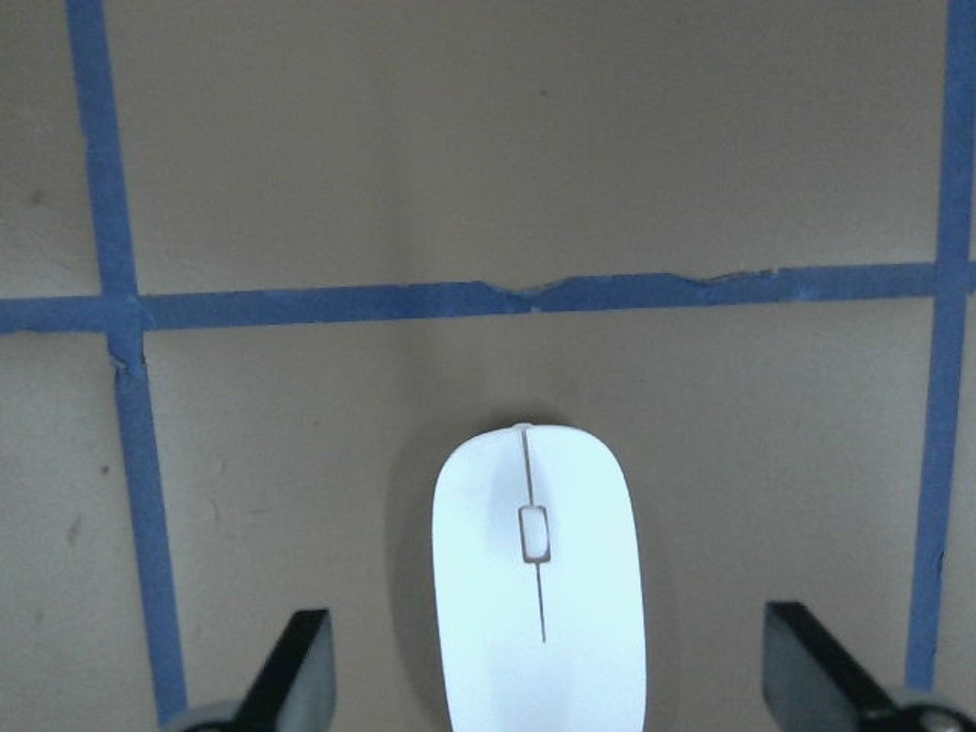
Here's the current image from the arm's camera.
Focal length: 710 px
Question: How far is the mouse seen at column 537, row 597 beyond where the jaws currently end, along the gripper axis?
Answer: about 34 mm

